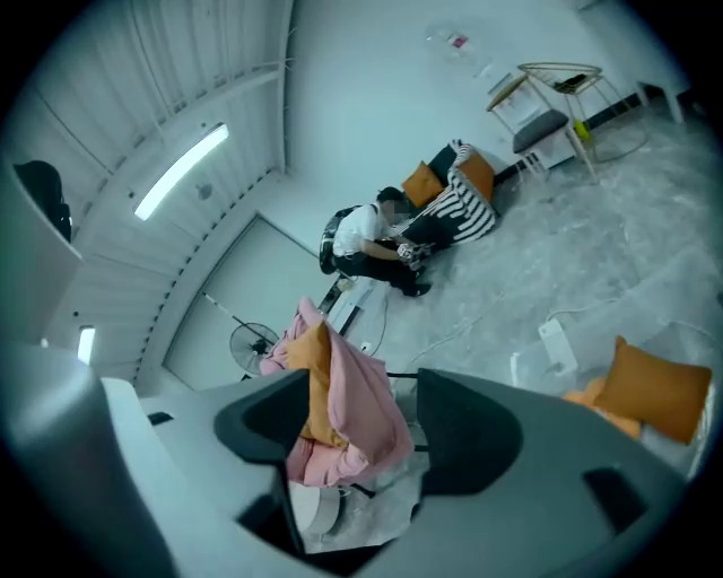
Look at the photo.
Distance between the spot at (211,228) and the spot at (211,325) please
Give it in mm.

1680 millimetres

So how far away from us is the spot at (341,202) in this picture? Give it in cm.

295.2 centimetres

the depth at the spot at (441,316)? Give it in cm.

113.9 centimetres

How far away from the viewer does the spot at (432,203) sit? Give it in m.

1.548 metres

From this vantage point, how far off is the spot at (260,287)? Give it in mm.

2728 millimetres

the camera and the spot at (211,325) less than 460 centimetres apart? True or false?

true

